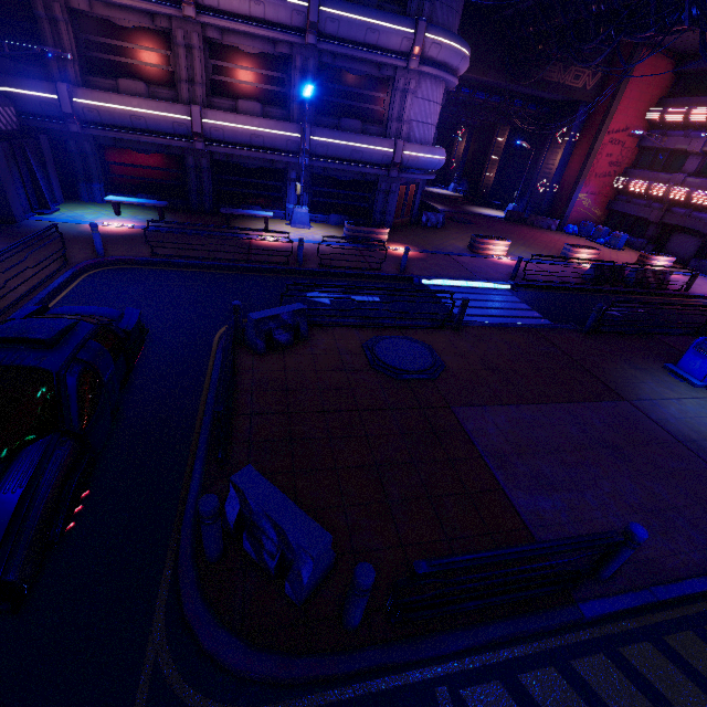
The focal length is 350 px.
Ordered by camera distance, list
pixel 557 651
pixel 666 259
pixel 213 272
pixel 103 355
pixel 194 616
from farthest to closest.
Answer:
1. pixel 666 259
2. pixel 213 272
3. pixel 103 355
4. pixel 557 651
5. pixel 194 616

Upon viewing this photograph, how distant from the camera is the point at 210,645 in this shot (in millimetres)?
3723

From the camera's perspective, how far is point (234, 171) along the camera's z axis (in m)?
18.5

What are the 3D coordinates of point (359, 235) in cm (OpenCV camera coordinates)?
(31, -591, 1777)

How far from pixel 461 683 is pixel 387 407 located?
14.3 ft

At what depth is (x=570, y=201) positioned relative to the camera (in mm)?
29469

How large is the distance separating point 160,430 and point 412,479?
4502 mm

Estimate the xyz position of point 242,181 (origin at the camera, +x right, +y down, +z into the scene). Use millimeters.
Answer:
(-5923, -9164, 18859)

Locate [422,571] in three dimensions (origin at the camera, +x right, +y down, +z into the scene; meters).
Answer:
(0.67, 2.13, 3.45)

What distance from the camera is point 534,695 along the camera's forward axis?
3908 mm

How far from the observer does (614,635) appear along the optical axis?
14.9 feet

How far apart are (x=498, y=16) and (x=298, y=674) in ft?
107

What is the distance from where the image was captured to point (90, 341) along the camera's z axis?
5453mm

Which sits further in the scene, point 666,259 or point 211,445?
point 666,259

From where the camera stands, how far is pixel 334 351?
896 centimetres

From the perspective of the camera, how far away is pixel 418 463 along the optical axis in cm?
624

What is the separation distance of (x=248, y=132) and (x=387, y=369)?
1473 centimetres

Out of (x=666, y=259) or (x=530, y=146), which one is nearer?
(x=666, y=259)

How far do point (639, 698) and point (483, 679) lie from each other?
1.81 m

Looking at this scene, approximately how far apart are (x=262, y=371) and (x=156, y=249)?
347 inches

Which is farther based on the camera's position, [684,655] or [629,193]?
[629,193]

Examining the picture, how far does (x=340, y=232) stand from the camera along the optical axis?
63.7ft

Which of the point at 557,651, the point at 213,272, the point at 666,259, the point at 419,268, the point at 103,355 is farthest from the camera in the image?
the point at 666,259
